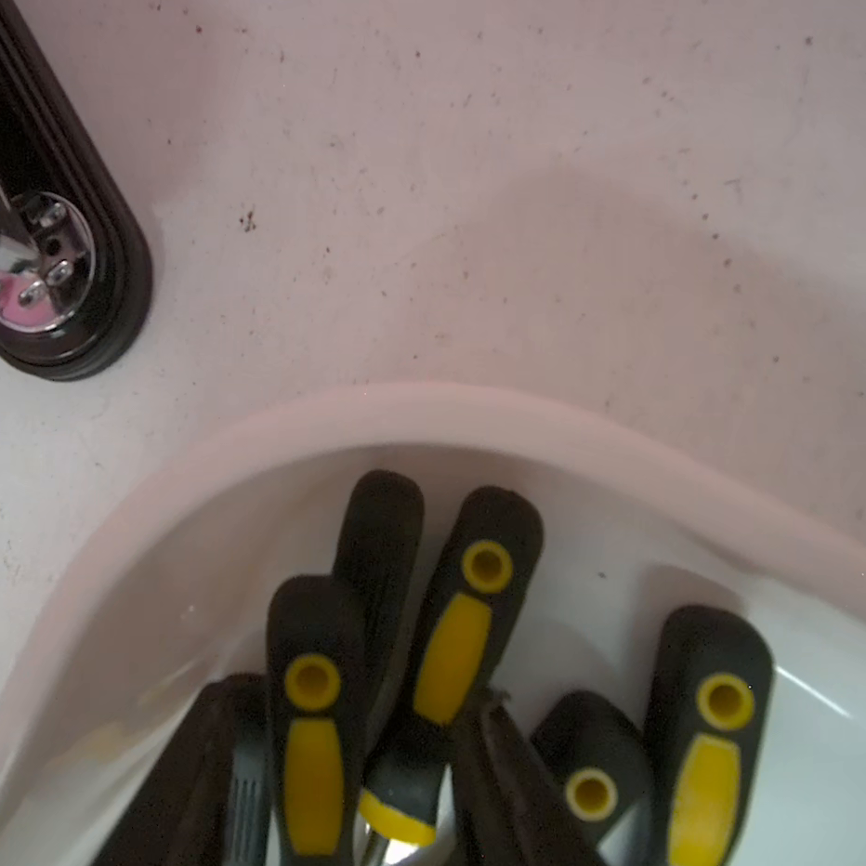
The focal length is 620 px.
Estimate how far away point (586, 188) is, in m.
0.125
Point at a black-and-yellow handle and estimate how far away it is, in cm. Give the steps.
Location: (489, 557)
Edge pixels: (385, 835), (513, 492)
Size in pixels = √((513 − 385)² + (835 − 492)²) = 366 px
Real size ≈ 6.0 cm
Depth = focal length × real size / size in pixels = 620 × 6.0 / 366 = 10.2 cm
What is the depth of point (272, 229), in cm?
13.7
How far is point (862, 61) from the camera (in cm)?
11.6
